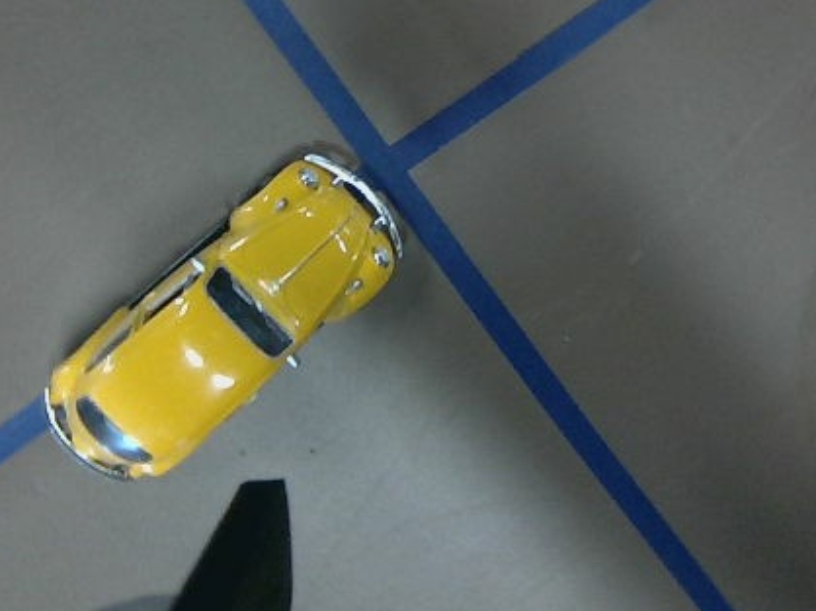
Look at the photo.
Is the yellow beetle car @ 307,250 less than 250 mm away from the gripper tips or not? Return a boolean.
True
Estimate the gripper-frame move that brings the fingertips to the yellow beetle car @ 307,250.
Left by 66 mm, up by 23 mm and forward by 110 mm
